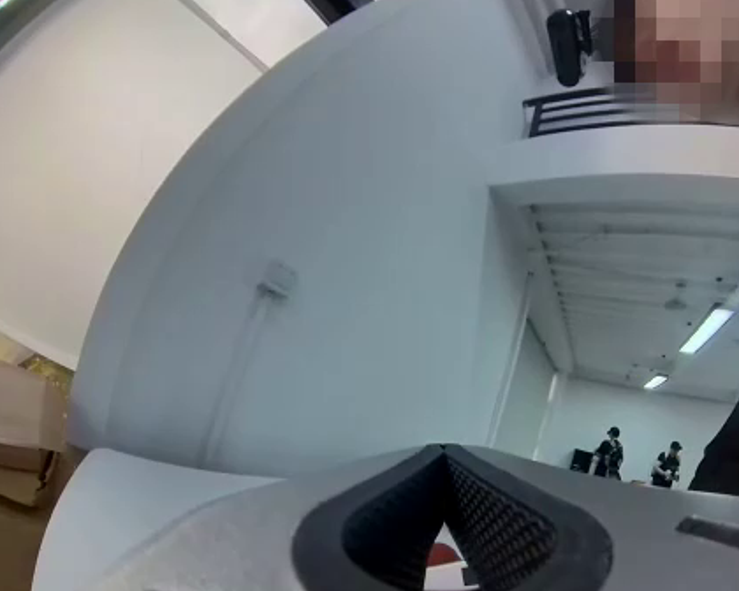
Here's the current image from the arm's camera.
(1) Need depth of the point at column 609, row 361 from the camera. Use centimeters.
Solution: It's about 311 cm away.
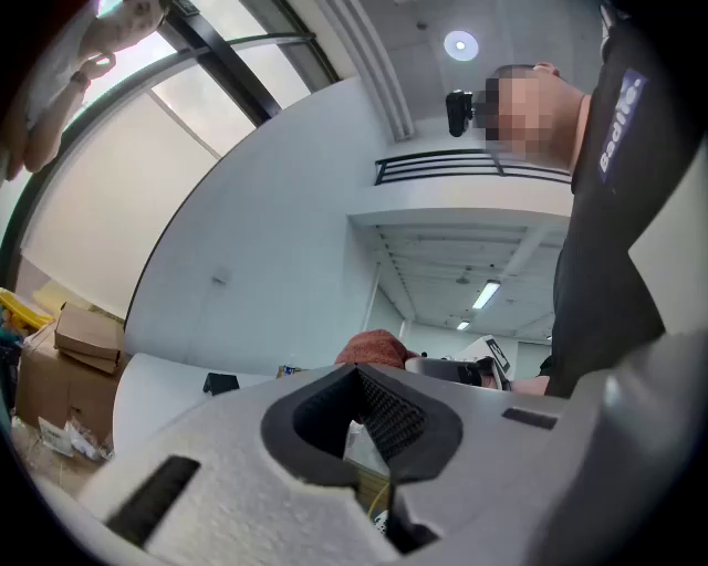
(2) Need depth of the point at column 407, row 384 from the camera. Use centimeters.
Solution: It's about 8 cm away.
